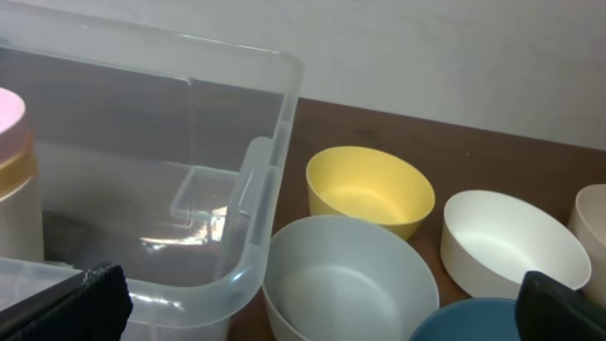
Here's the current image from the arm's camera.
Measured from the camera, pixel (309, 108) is 570 millimeters away.
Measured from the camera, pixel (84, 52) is 345 millimeters away.
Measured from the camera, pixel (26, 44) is 345 millimeters away.
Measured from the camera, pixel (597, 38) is 530 millimeters away.
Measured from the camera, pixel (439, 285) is 330 millimeters away.
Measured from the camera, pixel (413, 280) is 286 millimeters away.
